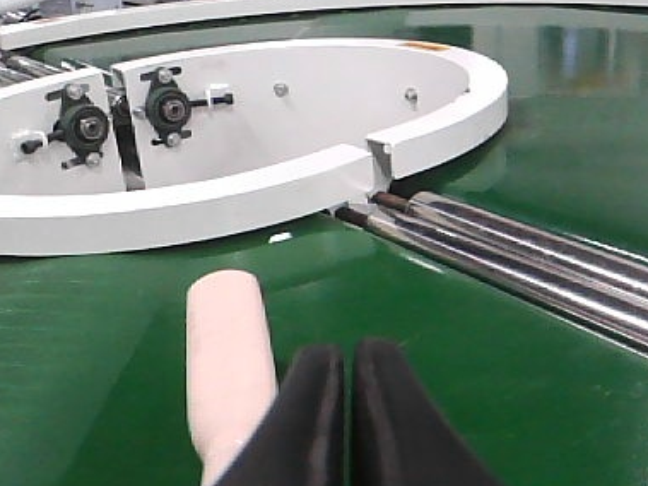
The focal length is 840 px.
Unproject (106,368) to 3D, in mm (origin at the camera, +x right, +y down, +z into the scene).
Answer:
(-122, 70, 484)

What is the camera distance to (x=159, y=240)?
0.616 m

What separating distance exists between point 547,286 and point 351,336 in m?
0.127

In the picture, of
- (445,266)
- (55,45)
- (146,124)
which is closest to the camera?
(445,266)

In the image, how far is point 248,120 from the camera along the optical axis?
1153 millimetres

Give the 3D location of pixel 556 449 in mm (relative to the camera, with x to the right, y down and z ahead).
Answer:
(103, 91, 382)

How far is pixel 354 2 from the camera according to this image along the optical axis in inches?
64.62

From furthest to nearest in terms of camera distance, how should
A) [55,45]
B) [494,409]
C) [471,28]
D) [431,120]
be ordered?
[55,45], [471,28], [431,120], [494,409]

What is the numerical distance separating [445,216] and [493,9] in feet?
3.124

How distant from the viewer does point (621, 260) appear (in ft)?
1.774

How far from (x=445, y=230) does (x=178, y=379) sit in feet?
0.777

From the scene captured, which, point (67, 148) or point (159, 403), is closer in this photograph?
point (159, 403)

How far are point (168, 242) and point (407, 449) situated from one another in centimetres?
54.3

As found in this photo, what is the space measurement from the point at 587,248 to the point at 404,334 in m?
0.157

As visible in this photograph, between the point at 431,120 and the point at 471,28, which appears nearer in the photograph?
the point at 431,120

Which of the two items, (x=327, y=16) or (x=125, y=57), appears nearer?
(x=125, y=57)

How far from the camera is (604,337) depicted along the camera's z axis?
1.507 ft

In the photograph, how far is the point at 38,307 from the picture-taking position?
1.840ft

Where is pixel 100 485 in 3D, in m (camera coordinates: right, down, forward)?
(-0.101, 0.109, 0.395)

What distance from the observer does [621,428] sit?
1.279ft

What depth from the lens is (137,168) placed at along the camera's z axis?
1.132 metres

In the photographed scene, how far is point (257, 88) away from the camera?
1144 mm

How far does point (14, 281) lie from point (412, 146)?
321mm
